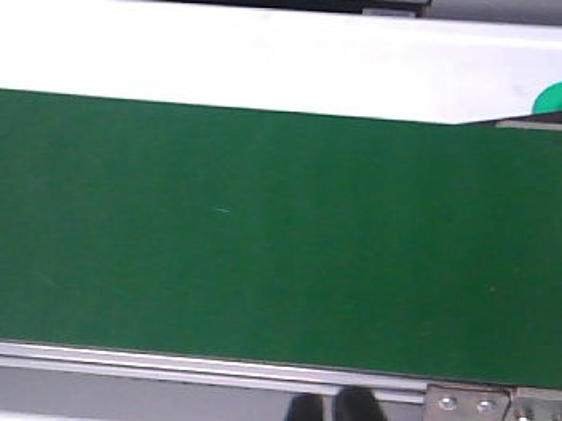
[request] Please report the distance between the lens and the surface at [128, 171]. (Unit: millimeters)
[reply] Approximately 390 mm
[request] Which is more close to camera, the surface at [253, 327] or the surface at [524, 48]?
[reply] The surface at [253, 327]
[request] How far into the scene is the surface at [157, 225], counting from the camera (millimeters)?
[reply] Approximately 369 mm
